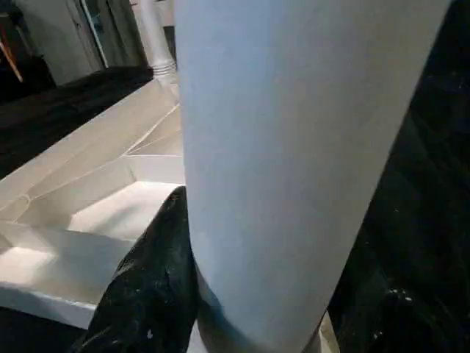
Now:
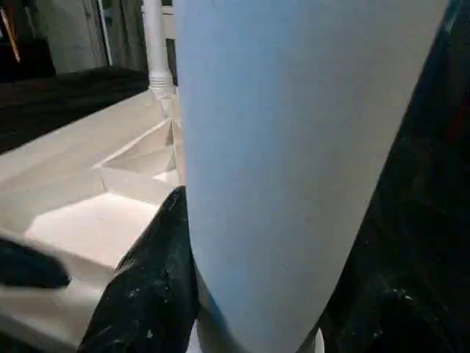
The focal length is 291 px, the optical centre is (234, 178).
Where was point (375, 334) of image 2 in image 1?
on the gripper
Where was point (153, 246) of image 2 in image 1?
on the gripper
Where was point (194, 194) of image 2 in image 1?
on the gripper
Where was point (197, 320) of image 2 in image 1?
on the gripper
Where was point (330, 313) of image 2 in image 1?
on the gripper
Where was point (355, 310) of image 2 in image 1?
on the gripper
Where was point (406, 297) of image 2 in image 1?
on the gripper
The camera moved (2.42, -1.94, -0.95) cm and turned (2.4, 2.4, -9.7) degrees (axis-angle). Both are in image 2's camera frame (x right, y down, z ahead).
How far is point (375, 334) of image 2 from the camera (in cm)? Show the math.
Match in image 1: it moves with the camera, so can't triangulate
Depth ≈ 5.9 cm
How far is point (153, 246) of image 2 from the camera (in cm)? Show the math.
Match in image 1: it moves with the camera, so can't triangulate
Depth ≈ 6.5 cm
